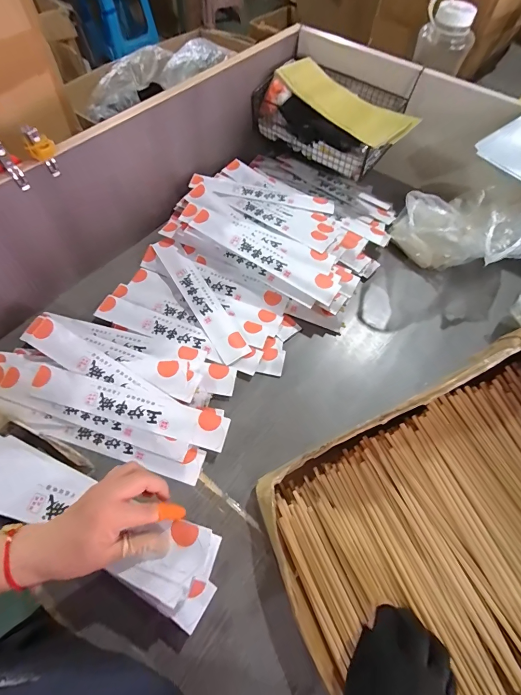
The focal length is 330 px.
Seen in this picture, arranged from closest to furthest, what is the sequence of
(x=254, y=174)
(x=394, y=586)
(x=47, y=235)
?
(x=394, y=586) < (x=47, y=235) < (x=254, y=174)

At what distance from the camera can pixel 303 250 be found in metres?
0.57

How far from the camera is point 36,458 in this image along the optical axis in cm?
39.1

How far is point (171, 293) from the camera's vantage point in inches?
23.02

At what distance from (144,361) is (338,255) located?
366mm

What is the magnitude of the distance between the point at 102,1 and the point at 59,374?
8.000 ft

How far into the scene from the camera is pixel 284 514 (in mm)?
397

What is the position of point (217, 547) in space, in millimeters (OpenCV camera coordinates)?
(-50, 233, 391)

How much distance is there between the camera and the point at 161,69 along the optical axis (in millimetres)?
763

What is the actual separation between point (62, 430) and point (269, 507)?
301mm

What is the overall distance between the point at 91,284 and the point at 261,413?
39.8 cm

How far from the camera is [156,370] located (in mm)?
479

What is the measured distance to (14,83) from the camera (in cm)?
51.0

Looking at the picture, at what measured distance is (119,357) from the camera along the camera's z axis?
1.613 ft

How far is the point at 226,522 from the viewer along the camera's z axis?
1.384 feet

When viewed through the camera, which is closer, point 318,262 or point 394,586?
point 394,586

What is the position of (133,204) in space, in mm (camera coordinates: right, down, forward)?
(-228, -256, 600)

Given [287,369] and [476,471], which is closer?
[476,471]

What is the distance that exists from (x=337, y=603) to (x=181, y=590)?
0.539 feet

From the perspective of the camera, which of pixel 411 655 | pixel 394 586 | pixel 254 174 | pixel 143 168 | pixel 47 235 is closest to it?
pixel 411 655

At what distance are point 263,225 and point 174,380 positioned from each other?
32.3 centimetres

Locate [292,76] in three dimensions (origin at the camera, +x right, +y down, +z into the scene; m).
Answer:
(0.062, -0.532, 0.657)

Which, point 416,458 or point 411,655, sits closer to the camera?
point 411,655
